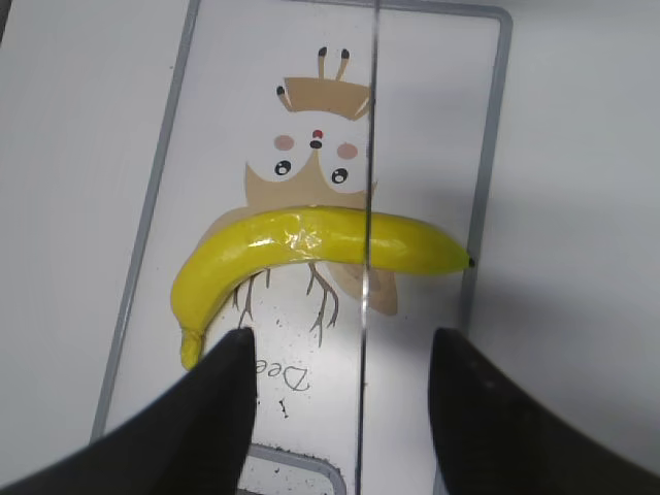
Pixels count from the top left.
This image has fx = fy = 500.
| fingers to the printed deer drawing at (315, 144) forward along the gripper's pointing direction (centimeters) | 22 |
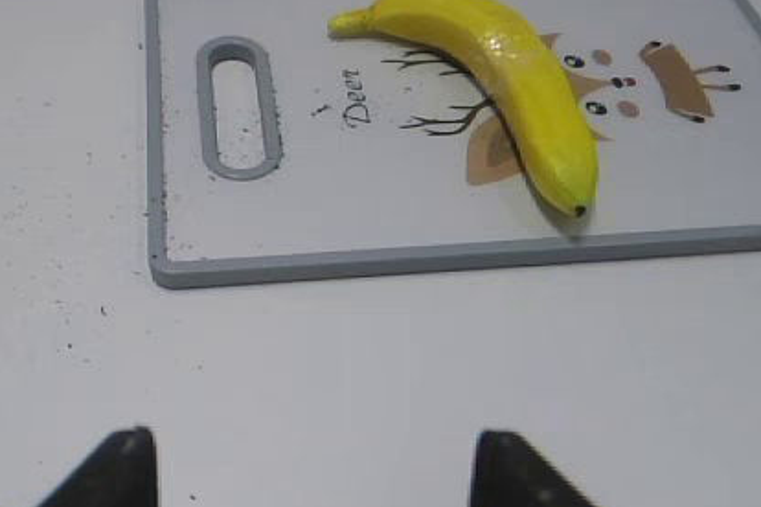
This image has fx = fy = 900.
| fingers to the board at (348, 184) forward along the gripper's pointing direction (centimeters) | 33 |
